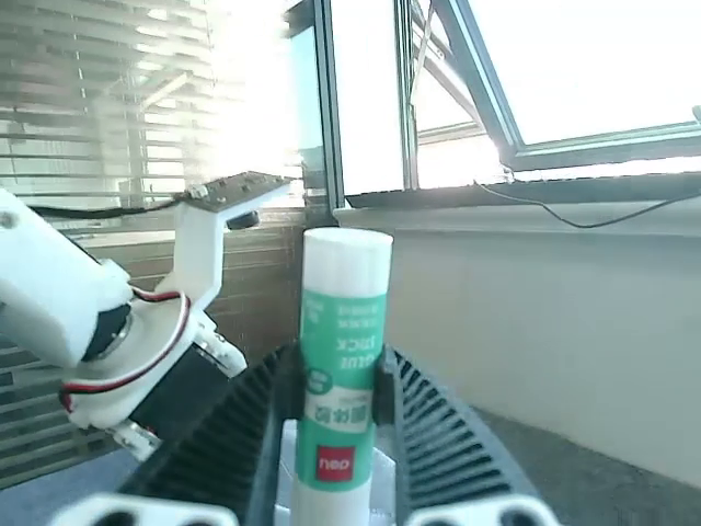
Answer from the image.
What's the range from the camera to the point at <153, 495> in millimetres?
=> about 77 mm
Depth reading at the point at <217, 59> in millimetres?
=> about 717 mm
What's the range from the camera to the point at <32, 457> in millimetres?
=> about 586 mm
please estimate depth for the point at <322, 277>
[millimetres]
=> about 113 mm
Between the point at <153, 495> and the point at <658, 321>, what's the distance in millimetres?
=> about 486 mm
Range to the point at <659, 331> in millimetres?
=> about 456 mm
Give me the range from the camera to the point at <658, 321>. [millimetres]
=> about 455 mm
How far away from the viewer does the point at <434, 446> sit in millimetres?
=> about 89 mm
